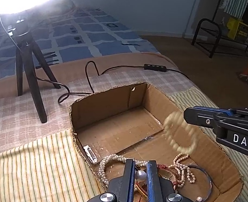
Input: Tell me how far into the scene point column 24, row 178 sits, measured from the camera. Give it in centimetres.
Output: 21.3 cm.
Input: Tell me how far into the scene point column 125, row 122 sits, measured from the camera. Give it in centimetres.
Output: 31.9 cm.
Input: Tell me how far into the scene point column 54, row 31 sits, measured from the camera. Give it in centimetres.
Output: 77.3 cm.
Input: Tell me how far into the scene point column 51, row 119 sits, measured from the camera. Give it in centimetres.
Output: 31.9 cm.
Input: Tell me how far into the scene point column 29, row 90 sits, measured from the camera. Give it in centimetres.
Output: 37.9 cm.
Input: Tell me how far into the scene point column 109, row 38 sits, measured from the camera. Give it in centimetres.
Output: 73.0 cm.
